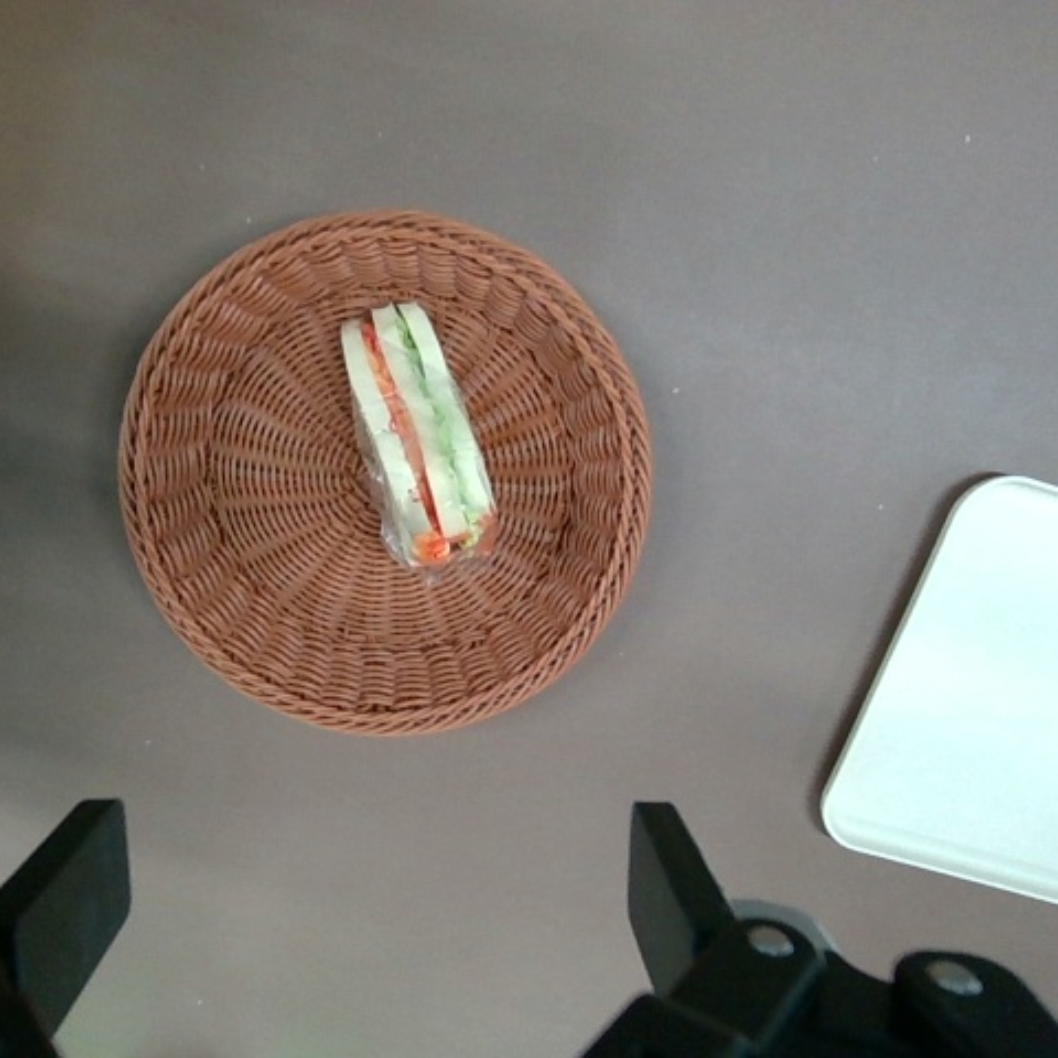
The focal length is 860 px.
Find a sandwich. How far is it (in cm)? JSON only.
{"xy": [417, 441], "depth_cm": 42.5}
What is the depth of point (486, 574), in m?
0.527
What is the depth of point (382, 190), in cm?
48.4
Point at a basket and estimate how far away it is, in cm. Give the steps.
Location: (212, 543)
Edges: (120, 473), (651, 473)
Size in the image = 651 − 120 = 531 px
Actual size ≈ 29.4 cm
Distance = focal length × actual size / size in the image = 860 × 29.4 / 531 = 47.6 cm
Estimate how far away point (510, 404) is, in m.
0.496
